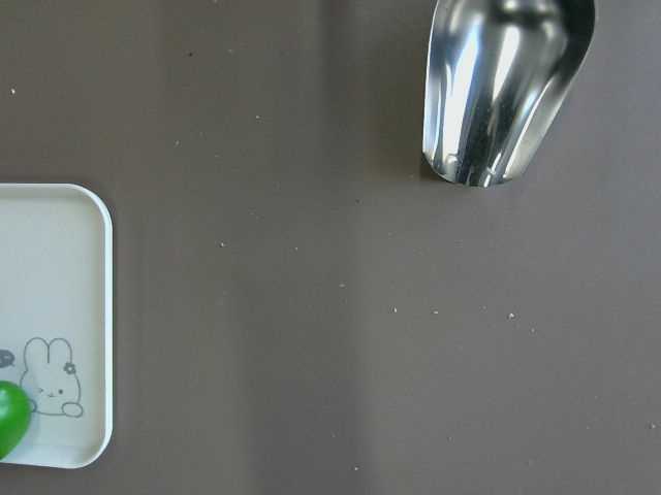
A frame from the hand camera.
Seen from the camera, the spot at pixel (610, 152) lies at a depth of 0.324 m.
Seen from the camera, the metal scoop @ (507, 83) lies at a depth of 0.306 m.
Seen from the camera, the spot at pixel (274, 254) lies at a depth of 0.357 m.
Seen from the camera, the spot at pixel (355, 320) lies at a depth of 0.351 m.
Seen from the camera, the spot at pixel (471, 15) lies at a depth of 0.304 m.
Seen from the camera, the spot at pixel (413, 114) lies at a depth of 0.341 m.
